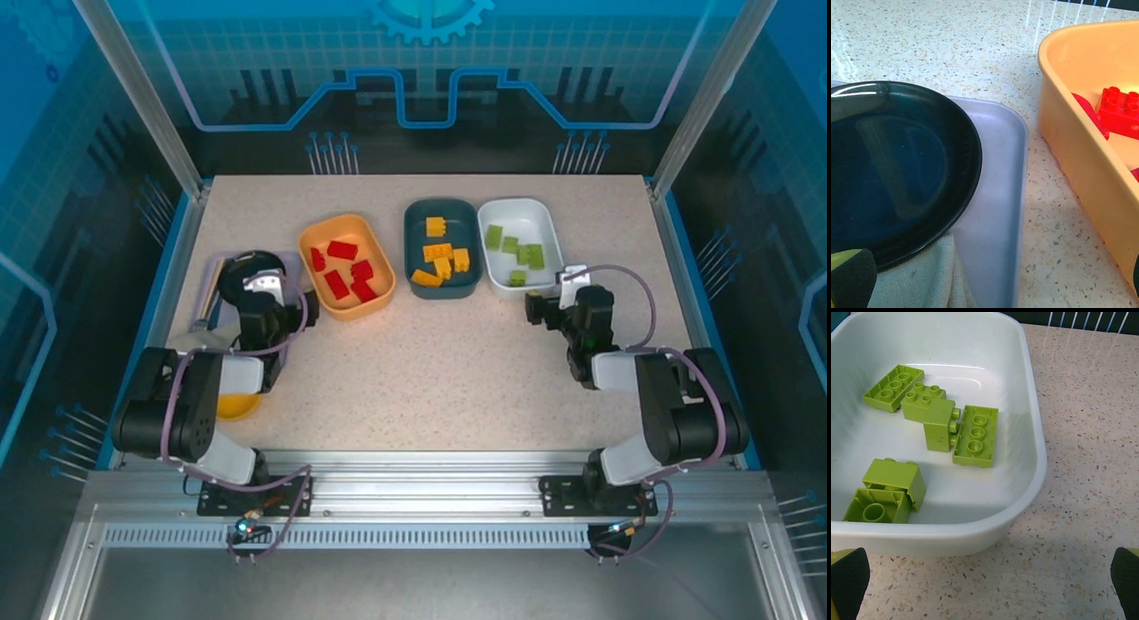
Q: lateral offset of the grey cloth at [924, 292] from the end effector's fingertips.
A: 3.6 cm left
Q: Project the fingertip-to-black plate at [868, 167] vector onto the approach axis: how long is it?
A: 8.6 cm
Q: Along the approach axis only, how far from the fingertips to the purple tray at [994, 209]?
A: 7.6 cm
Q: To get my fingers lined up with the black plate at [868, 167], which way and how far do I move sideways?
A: 8.8 cm left
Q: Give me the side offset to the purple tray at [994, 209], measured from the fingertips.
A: 0.7 cm left
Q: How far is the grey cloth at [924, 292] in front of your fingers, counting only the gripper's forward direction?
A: 1.4 cm
